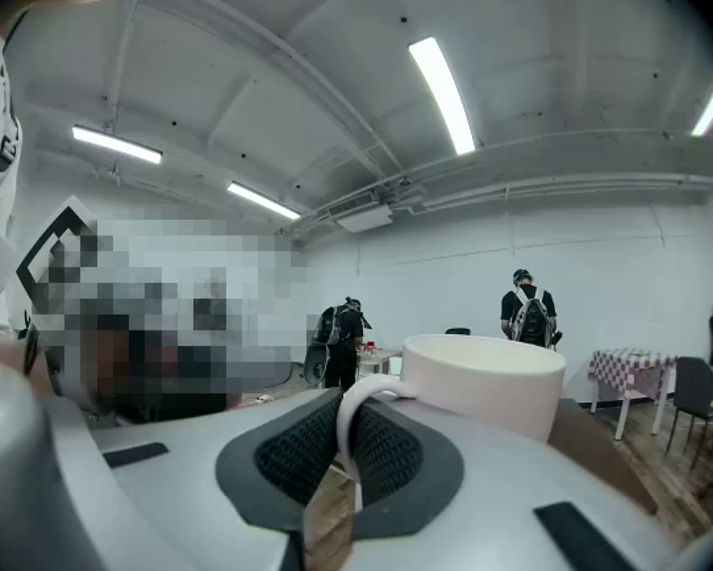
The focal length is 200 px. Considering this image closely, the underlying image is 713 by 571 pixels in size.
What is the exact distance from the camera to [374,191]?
2794 mm

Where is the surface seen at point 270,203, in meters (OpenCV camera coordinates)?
(-1.265, -1.230, 2.703)

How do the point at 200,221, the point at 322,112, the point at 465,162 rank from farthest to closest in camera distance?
the point at 200,221 → the point at 465,162 → the point at 322,112

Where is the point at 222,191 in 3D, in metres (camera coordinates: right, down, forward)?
(-2.327, -1.685, 2.935)

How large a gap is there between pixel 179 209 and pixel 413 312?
4422 mm

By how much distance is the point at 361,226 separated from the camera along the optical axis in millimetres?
3496

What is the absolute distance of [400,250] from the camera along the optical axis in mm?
3352

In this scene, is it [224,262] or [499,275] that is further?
[224,262]

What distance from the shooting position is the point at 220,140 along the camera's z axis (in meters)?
2.02

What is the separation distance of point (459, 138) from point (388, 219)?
1750mm

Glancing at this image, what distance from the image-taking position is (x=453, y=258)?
2.82 metres

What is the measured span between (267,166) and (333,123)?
134.4cm

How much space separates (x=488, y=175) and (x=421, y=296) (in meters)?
2.05

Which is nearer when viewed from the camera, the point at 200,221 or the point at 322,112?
the point at 322,112

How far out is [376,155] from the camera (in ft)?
8.62

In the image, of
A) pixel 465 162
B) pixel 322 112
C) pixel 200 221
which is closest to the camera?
pixel 322 112

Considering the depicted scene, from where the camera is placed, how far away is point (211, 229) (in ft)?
10.52

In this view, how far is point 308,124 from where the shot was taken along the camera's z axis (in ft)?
6.69

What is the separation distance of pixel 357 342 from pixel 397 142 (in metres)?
2.67

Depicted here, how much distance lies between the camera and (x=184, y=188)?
244.0 centimetres

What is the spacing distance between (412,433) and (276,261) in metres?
4.70

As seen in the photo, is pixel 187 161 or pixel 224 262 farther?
pixel 224 262

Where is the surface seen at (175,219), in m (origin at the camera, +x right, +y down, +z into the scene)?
(-3.145, -1.210, 2.666)
